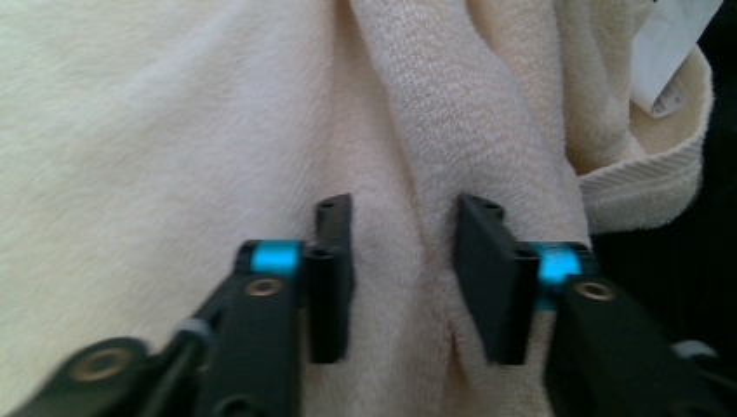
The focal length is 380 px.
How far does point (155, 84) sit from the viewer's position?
0.133 metres

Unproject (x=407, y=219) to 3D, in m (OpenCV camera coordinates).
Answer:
(0.011, 0.003, 0.103)

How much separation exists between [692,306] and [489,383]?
0.399ft

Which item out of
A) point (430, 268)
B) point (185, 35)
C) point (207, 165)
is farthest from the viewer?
point (185, 35)

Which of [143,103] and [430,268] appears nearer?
[430,268]

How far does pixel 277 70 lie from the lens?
138 millimetres

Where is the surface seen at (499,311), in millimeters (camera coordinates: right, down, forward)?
(27, 21, 77)

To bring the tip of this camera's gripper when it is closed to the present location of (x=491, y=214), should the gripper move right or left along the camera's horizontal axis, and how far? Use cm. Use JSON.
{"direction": "right", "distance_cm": 2.0}

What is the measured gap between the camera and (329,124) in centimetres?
12.1

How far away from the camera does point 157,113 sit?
0.422ft

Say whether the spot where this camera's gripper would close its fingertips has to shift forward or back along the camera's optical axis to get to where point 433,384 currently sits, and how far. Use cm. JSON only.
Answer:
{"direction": "back", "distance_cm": 2.4}

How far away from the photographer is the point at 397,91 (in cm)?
10.0

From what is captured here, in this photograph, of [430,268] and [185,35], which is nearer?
[430,268]

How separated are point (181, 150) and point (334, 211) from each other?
6.5cm

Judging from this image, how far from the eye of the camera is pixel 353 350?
0.286 ft

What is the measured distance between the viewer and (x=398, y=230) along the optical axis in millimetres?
101

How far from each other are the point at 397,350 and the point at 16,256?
0.108 m

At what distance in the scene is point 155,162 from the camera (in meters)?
0.121

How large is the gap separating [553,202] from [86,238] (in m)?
0.134

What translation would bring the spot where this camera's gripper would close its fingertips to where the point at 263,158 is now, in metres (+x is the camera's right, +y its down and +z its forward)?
(-0.044, -0.024, 0.010)

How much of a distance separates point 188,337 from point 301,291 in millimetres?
22

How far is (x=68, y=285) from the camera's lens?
10.3 centimetres

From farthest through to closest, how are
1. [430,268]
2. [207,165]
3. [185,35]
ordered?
[185,35]
[207,165]
[430,268]

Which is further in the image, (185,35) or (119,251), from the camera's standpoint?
(185,35)

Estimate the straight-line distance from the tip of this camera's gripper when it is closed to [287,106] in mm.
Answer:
60

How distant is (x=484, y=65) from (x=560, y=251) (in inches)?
2.13

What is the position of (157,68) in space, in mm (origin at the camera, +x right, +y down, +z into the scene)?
(-77, -51, 136)
